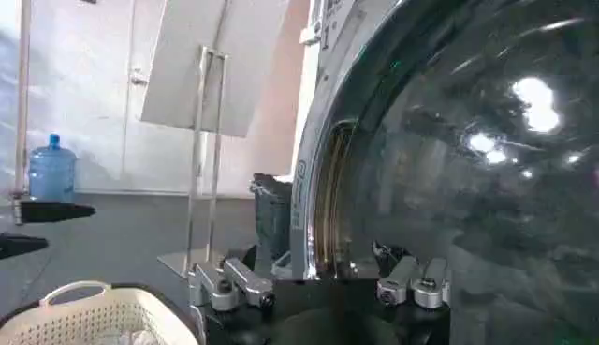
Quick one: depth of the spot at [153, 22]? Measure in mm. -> 2633 mm.
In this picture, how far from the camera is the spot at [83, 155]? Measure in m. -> 2.469 m.
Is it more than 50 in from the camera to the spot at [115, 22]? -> Yes.
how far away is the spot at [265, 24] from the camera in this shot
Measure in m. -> 1.413 m.
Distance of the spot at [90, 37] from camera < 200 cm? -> No.
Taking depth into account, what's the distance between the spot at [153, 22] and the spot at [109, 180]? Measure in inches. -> 54.9 in.
